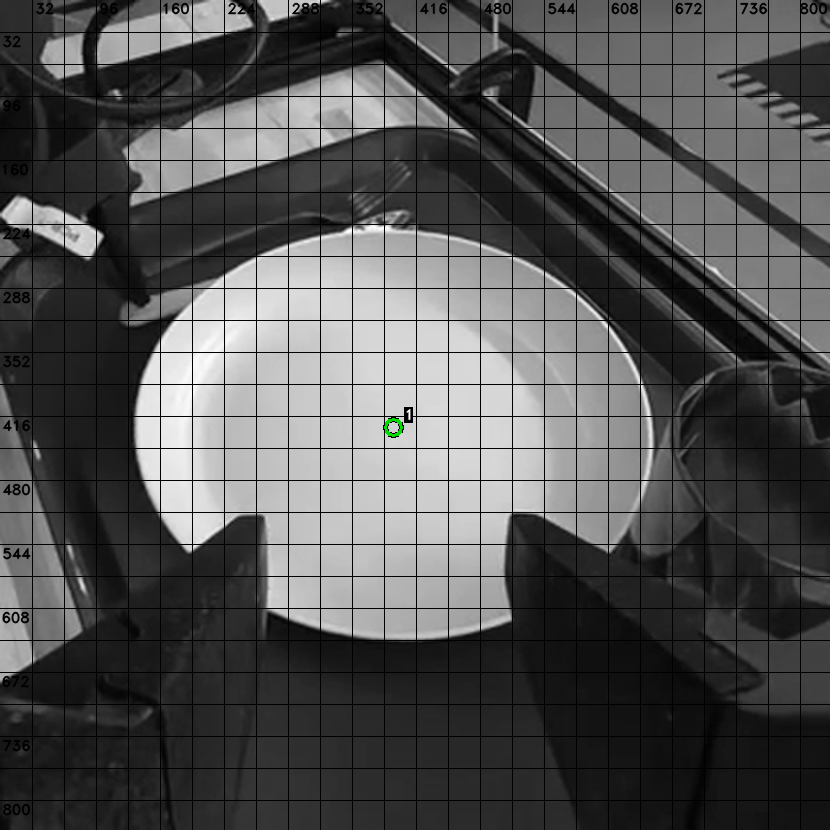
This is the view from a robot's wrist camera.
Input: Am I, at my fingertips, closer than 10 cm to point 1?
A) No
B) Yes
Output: A
